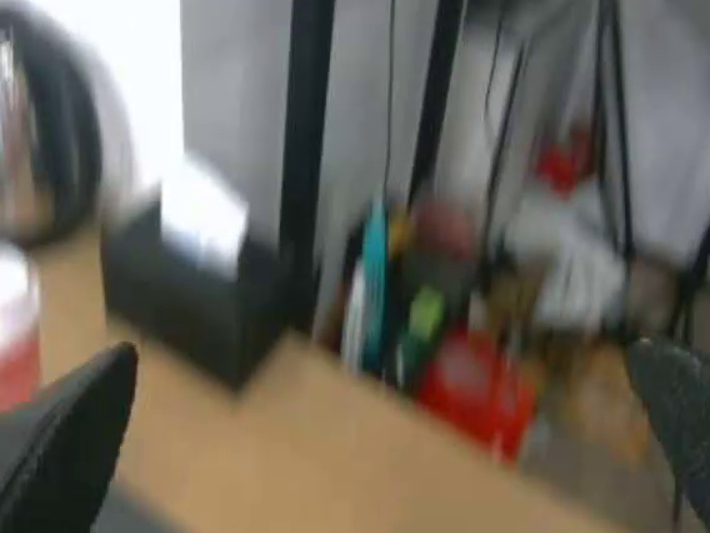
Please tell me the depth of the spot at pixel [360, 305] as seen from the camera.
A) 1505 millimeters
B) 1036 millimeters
B
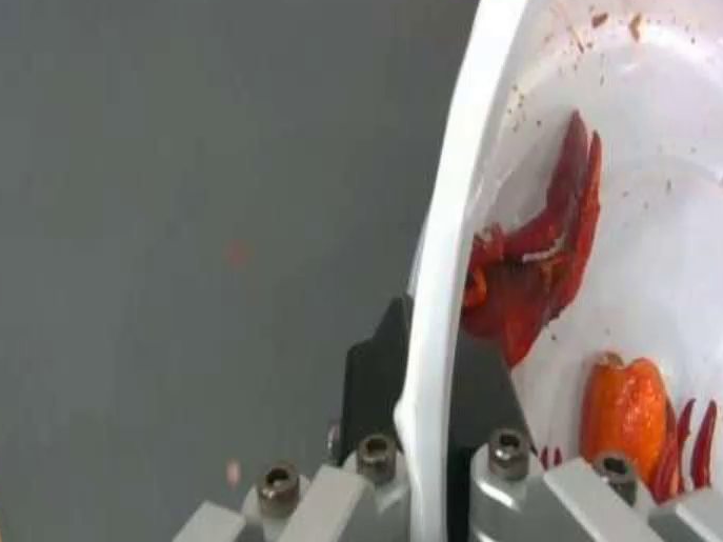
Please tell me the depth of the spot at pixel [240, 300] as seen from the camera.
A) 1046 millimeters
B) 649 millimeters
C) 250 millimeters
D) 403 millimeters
C
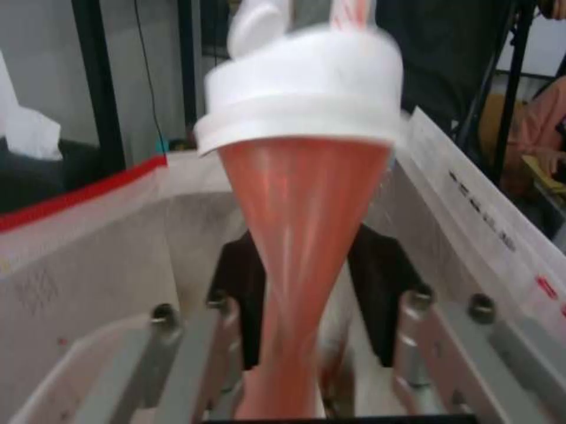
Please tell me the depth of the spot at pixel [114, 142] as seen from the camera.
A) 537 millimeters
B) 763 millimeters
B
